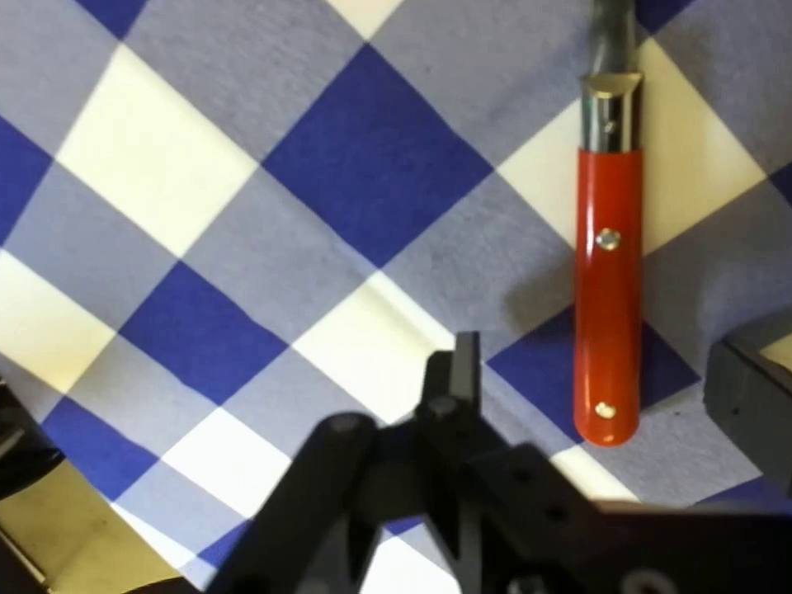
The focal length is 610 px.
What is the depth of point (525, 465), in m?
0.097
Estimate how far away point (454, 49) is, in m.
0.133
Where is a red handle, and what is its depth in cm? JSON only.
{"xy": [609, 170], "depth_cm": 13.4}
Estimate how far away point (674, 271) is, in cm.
15.4
